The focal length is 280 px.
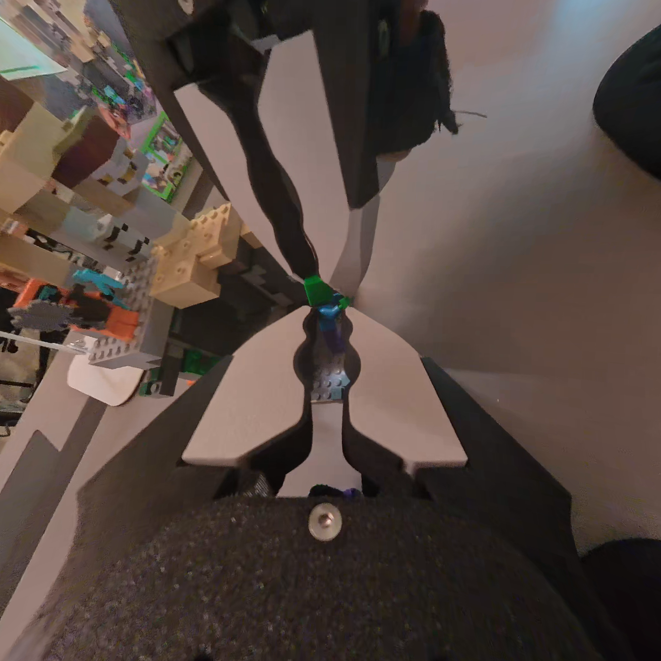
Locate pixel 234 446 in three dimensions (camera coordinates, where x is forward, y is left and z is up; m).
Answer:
(0.065, 0.023, -0.027)

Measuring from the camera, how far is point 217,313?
8.31 inches

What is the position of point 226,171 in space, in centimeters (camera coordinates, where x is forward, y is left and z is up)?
(11.0, 4.1, 6.3)

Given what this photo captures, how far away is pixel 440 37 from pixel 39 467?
19.91 inches

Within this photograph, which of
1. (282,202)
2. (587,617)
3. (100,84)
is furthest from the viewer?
(100,84)

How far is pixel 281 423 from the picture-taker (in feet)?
0.23

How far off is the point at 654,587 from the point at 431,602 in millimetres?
122

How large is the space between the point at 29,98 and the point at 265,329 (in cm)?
12.9

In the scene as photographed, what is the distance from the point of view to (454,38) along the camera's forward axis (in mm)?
265

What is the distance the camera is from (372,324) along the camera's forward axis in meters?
0.11

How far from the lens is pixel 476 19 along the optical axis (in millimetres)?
261

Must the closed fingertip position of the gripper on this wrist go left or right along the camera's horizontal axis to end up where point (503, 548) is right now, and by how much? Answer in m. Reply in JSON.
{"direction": "right", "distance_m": 0.030}

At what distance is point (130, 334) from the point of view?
148mm

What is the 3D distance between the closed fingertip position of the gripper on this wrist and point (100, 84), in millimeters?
467

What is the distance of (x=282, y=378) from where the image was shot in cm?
8.5

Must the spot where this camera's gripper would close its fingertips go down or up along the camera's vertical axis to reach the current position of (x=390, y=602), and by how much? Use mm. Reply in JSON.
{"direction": "down", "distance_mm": 49}

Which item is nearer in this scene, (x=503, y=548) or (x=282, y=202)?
(x=503, y=548)

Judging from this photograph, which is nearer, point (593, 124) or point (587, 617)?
point (587, 617)

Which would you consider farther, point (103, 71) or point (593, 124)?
point (103, 71)

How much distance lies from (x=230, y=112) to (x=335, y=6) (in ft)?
0.16

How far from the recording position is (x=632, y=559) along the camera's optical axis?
103 mm

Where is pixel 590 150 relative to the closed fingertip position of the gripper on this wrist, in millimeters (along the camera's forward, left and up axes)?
(29, -163, 102)

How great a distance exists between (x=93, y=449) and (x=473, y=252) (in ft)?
1.31

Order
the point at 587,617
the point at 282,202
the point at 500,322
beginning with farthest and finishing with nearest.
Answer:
the point at 500,322 → the point at 282,202 → the point at 587,617

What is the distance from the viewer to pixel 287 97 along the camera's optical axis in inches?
2.93

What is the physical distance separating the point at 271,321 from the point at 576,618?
8.47 inches

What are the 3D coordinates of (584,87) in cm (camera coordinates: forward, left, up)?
(18.9, -17.3, 16.5)
